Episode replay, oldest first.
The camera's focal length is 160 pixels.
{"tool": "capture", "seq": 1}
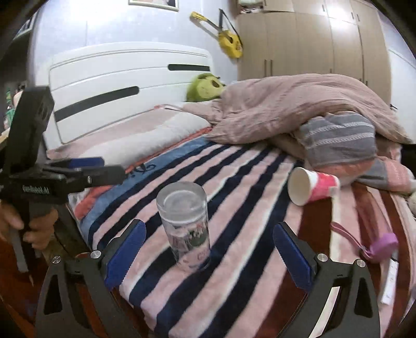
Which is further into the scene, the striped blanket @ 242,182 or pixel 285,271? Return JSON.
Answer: {"estimate": "striped blanket @ 242,182"}
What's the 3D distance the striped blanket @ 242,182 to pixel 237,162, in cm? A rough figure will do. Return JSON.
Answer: {"estimate_cm": 12}
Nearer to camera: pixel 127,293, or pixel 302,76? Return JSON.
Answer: {"estimate": "pixel 127,293"}
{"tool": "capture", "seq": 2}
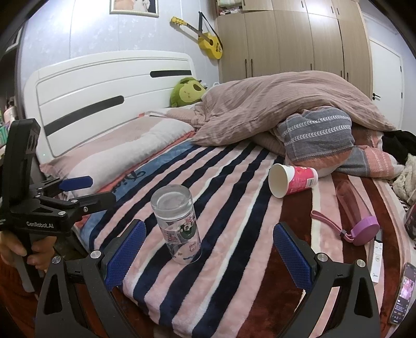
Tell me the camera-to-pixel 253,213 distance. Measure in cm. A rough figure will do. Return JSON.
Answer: {"estimate_cm": 34}
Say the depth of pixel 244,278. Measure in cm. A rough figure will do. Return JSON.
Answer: {"estimate_cm": 22}
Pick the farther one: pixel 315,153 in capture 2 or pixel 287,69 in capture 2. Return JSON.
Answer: {"estimate": "pixel 287,69 in capture 2"}
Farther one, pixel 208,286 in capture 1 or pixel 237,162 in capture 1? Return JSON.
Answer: {"estimate": "pixel 237,162 in capture 1"}
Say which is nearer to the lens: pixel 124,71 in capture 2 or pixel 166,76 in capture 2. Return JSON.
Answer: {"estimate": "pixel 124,71 in capture 2"}
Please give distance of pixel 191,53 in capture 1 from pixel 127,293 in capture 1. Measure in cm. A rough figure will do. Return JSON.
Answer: {"estimate_cm": 153}
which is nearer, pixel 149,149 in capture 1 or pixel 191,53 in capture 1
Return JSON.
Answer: {"estimate": "pixel 149,149 in capture 1"}
